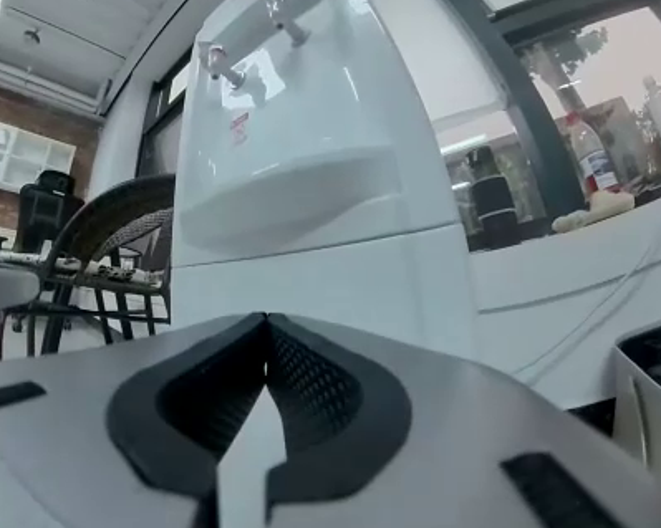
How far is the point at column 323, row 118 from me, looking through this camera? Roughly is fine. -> 20 cm
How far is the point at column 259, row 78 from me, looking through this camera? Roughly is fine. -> 25 cm
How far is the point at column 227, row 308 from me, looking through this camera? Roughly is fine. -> 22 cm
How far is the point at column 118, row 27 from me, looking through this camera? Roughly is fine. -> 114 cm
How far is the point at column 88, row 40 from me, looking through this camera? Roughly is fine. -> 110 cm
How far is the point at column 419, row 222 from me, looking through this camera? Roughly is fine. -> 14 cm
